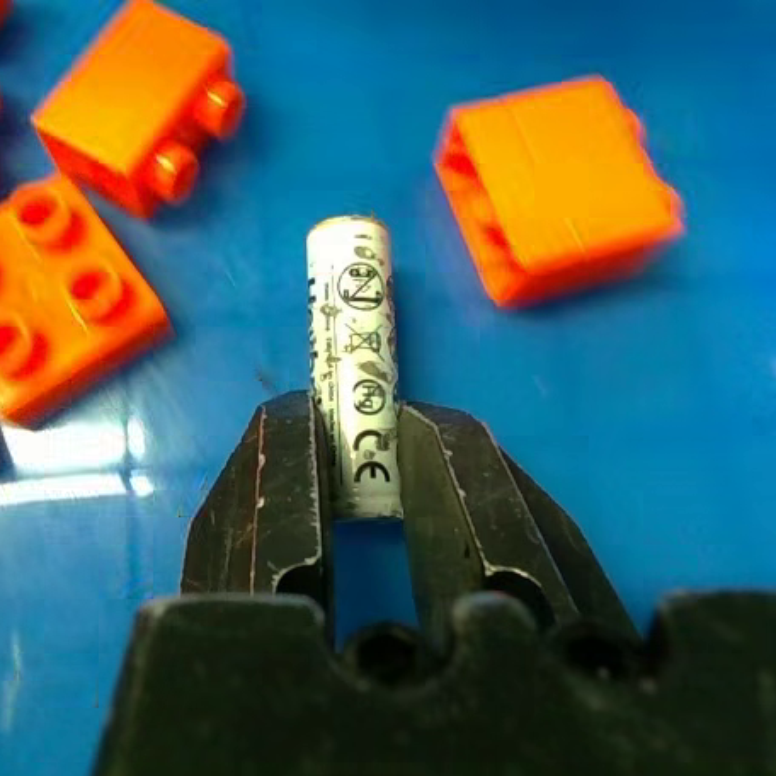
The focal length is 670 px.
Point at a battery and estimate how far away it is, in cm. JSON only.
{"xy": [348, 247], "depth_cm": 12.0}
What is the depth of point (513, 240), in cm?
10.1
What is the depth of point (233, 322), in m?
0.12
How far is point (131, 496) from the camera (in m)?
0.11
